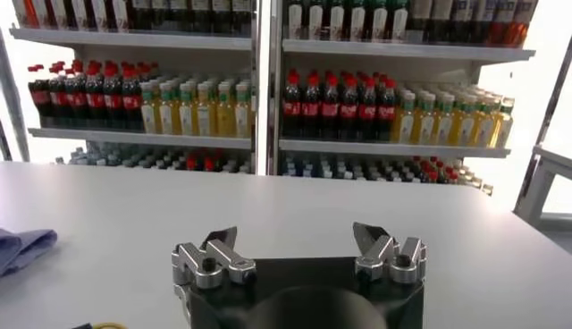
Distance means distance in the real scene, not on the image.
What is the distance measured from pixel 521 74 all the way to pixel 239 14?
3.713ft

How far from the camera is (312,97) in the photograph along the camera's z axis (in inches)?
43.09

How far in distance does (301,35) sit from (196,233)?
87.7 cm

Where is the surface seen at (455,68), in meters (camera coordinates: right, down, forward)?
(0.767, -0.461, 1.360)

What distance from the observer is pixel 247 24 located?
3.493 ft

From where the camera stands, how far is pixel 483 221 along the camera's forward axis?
1.566ft

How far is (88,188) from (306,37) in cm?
84.8

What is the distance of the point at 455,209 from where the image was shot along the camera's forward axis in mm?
509

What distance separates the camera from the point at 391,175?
4.058 feet

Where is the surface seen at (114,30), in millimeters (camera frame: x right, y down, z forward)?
(-638, -501, 1074)

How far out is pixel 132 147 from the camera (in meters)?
1.385

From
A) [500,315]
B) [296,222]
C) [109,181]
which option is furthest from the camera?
[109,181]

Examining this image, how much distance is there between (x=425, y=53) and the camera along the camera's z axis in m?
1.022

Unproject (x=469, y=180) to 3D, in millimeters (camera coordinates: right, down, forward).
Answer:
(747, 50, 1221)

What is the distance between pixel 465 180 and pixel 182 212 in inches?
44.56

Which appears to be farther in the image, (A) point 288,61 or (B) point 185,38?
(A) point 288,61

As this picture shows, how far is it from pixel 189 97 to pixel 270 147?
0.370 m

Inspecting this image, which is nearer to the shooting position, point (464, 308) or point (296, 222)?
point (464, 308)

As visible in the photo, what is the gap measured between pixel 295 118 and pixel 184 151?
1.987 feet

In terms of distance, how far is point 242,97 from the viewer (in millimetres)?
1099

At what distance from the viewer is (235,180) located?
58.5 centimetres

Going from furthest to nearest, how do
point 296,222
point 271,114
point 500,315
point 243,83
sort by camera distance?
point 243,83 > point 271,114 > point 296,222 > point 500,315

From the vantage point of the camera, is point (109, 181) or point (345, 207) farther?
point (109, 181)
